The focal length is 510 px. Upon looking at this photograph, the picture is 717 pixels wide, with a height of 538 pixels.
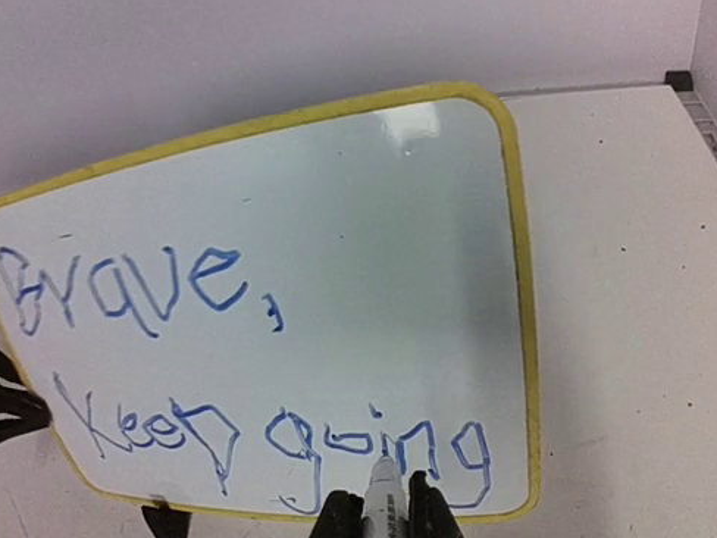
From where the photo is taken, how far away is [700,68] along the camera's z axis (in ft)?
1.344

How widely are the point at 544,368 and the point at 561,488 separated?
80mm

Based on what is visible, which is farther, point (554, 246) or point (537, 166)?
point (537, 166)

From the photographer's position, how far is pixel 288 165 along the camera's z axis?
0.157 metres

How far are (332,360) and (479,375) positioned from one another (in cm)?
5.9

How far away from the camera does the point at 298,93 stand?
526 millimetres

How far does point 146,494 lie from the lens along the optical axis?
0.287m

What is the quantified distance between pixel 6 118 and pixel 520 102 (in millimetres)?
666

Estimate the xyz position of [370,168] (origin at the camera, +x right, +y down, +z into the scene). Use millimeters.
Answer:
(4, -31, 154)

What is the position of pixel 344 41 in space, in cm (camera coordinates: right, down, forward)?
(-1.5, -22.6, 47.0)

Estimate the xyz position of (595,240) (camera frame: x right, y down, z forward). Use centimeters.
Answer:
(17.7, -2.1, 35.0)

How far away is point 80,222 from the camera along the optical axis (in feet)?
0.584

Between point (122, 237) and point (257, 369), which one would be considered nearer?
point (122, 237)

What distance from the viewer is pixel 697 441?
247 millimetres

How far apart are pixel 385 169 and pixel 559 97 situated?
0.380 m

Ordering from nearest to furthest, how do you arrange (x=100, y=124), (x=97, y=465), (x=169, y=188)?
1. (x=169, y=188)
2. (x=97, y=465)
3. (x=100, y=124)

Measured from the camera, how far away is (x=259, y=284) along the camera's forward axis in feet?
0.601

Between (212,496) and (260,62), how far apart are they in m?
0.416

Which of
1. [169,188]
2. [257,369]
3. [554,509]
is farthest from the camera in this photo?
[554,509]

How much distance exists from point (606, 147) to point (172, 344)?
1.248 ft

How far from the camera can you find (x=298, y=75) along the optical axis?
50.8 centimetres

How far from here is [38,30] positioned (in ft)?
1.516

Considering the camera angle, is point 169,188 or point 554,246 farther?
point 554,246
